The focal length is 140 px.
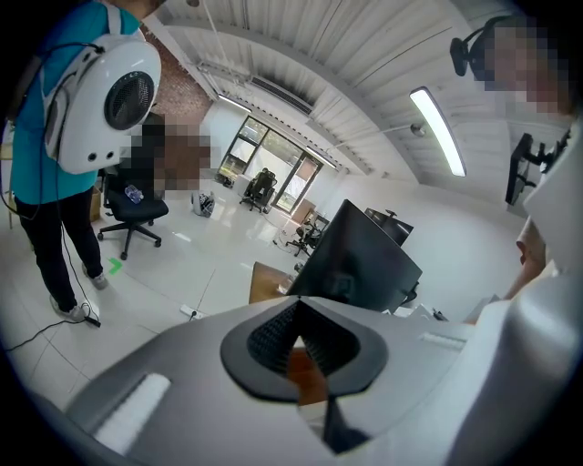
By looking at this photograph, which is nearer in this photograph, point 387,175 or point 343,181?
point 387,175

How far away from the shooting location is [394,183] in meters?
2.79

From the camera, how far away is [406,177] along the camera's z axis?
2.60m

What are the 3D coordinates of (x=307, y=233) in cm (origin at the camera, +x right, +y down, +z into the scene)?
(25.1, 4.5, 266.8)

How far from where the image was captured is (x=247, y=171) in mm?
4891

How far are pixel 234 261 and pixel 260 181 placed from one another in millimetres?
2425

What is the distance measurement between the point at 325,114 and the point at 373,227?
10.977ft

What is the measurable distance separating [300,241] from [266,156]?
3.73m

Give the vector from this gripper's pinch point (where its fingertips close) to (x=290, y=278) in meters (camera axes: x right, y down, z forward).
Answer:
(-0.028, 0.157, 0.487)

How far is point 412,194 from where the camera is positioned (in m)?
2.29

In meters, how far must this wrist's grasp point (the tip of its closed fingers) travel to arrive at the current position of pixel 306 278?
0.18

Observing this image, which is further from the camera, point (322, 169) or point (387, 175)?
point (322, 169)

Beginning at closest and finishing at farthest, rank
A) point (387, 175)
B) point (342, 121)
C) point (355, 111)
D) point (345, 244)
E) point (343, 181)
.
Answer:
point (345, 244) → point (355, 111) → point (342, 121) → point (387, 175) → point (343, 181)

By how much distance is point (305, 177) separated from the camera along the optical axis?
5289mm

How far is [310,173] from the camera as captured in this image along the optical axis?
206.35 inches

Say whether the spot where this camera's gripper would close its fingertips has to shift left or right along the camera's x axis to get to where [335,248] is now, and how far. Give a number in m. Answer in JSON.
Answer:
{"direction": "right", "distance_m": 0.076}

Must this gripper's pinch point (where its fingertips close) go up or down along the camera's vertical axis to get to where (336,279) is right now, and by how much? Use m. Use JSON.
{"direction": "down", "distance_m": 0.062}

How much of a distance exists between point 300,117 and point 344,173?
302.6 cm

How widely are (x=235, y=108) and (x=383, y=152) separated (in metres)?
5.07

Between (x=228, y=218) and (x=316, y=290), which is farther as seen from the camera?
(x=228, y=218)

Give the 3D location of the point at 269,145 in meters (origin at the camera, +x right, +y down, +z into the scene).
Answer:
(-0.956, -3.247, 4.656)

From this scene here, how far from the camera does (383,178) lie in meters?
3.15

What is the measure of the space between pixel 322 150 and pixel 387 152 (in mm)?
2772

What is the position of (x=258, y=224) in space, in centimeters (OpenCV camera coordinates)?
(-82.6, -15.5, 307.2)

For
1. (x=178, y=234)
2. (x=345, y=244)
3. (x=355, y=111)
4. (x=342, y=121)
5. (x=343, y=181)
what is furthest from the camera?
(x=343, y=181)

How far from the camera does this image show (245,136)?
4.40 m

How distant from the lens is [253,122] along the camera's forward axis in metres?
4.24
